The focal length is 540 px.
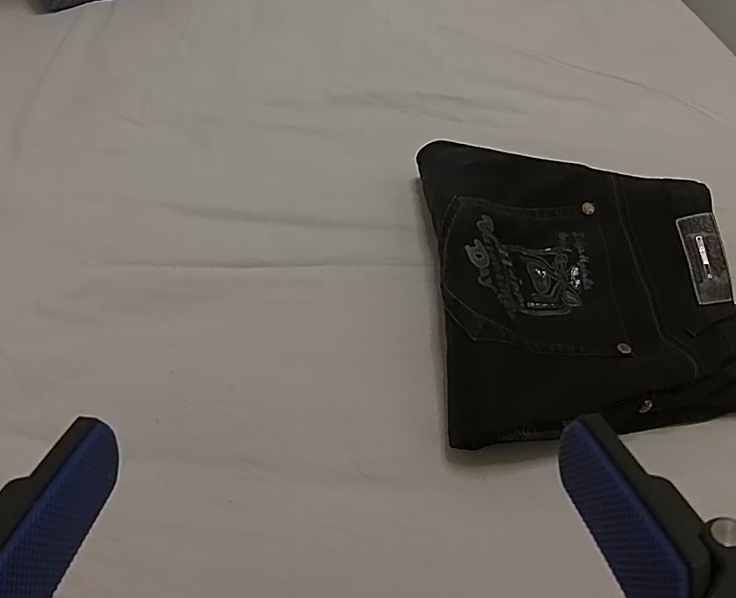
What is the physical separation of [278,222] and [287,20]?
0.402 meters

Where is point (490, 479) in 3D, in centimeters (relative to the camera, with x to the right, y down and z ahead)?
(7.1, 10.6, 29.6)

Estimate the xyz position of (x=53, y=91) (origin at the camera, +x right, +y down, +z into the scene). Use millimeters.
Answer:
(-388, -251, 549)

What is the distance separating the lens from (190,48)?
0.604 m

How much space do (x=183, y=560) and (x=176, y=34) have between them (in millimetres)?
647

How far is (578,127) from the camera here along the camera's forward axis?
49.5 cm

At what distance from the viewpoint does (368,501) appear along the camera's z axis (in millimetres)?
287

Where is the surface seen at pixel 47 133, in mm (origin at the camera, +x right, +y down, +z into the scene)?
(-348, -175, 492)

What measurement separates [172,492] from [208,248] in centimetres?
18.7

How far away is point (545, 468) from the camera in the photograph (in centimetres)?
30.0

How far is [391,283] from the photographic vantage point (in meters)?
0.377

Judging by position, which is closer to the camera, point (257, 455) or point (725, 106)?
point (257, 455)

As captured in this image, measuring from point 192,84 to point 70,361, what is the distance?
35.5cm

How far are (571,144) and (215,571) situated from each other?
45.7cm

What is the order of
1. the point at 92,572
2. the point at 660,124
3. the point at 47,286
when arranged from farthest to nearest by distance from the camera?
the point at 660,124, the point at 47,286, the point at 92,572

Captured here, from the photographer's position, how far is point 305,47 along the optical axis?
0.598m

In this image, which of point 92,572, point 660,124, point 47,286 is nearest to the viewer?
point 92,572

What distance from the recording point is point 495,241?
36.7 cm

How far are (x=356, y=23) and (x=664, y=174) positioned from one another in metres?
0.434

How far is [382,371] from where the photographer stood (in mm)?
338

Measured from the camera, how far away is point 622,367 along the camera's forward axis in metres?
0.300

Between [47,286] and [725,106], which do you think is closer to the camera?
[47,286]
